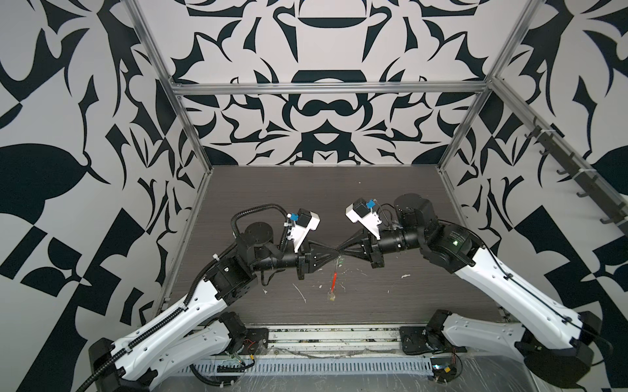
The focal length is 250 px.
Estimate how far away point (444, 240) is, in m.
0.470
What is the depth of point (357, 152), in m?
1.222
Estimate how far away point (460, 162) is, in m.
1.135
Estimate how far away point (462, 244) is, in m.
0.461
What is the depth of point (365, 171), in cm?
125.8
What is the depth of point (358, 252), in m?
0.588
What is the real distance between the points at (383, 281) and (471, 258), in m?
0.473
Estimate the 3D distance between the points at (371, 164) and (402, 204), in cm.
79.9
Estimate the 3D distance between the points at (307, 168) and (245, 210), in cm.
82.7
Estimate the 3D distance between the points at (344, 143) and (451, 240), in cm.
79.2
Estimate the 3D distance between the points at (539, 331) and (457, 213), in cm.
72.5
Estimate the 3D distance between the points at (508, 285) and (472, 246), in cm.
7.9
